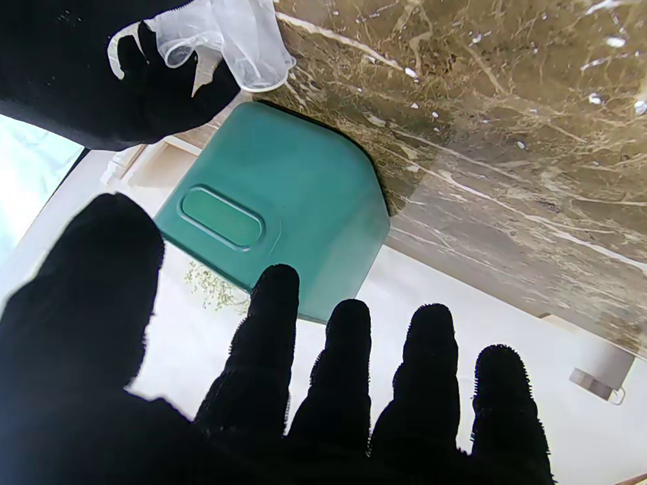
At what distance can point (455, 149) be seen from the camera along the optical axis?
235 millimetres

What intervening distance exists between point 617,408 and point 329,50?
0.56m

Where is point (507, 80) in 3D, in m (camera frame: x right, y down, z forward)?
(0.078, -0.069, 0.162)

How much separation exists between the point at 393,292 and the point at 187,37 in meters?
0.50

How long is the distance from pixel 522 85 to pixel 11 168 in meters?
2.15

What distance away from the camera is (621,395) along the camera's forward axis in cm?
48.1

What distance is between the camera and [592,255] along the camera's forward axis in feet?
0.87

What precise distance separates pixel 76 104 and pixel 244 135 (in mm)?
135

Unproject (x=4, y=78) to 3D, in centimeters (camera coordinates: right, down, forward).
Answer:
(-16.0, -8.2, 17.5)

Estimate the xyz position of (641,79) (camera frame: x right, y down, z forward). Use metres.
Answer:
(0.107, -0.055, 0.130)

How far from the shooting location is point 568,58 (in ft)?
0.45

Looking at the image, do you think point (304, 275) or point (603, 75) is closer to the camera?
point (603, 75)

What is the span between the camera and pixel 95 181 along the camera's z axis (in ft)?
3.19

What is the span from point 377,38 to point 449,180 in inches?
5.11

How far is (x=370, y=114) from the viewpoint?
0.822ft

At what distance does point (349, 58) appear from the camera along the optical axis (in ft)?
0.67

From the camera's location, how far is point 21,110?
189mm

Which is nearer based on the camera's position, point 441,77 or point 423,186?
point 441,77

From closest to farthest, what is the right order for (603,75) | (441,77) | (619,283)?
(603,75)
(441,77)
(619,283)

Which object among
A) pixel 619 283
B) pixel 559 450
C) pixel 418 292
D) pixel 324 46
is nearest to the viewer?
pixel 324 46

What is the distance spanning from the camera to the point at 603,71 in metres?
0.13

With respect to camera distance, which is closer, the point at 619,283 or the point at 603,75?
the point at 603,75

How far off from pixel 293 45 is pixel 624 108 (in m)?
0.17
